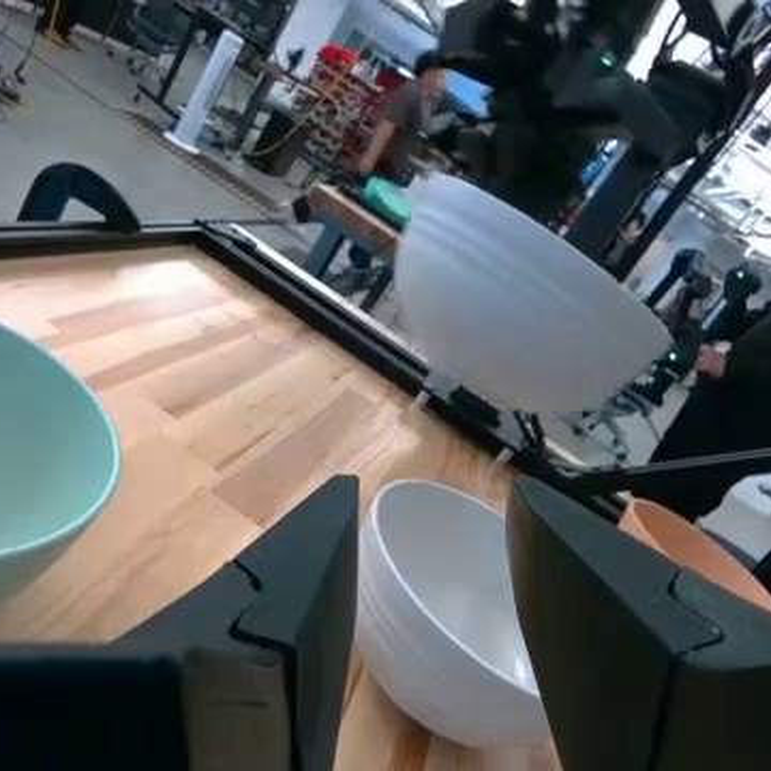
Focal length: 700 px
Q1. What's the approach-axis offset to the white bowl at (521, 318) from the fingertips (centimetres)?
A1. 19.3

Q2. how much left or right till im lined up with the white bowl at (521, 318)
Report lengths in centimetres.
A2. right: 4.9

